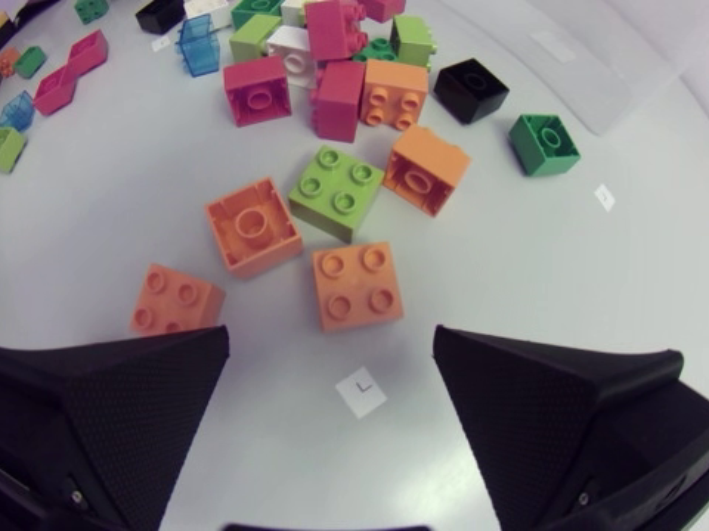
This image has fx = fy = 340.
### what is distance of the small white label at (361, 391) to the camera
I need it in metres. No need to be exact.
0.14 metres or so.

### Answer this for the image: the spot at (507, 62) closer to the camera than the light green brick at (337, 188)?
No

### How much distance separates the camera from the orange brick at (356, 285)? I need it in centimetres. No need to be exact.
About 13 centimetres from the camera.

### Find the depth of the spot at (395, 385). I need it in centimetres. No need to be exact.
It's about 14 centimetres away.

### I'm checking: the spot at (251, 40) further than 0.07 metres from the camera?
Yes

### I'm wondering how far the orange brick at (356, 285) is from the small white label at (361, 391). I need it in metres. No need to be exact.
I get 0.05 metres.

